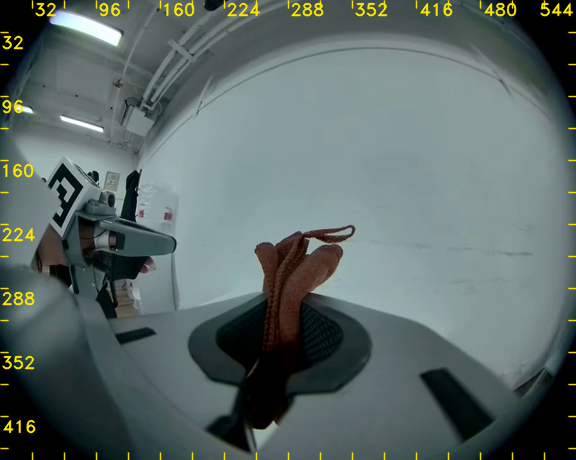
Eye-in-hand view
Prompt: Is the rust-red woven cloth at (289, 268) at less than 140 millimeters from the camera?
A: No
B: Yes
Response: B

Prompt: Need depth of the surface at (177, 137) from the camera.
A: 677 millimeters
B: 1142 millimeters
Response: B

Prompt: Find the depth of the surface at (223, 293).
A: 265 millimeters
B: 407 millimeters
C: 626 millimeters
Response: C

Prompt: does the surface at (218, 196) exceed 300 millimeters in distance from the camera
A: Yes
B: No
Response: A

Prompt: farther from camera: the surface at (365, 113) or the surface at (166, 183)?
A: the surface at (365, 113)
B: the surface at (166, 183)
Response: B

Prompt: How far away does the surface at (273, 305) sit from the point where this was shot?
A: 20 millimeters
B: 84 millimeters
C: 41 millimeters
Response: B

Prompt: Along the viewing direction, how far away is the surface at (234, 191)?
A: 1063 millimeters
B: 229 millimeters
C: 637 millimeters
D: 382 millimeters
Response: C

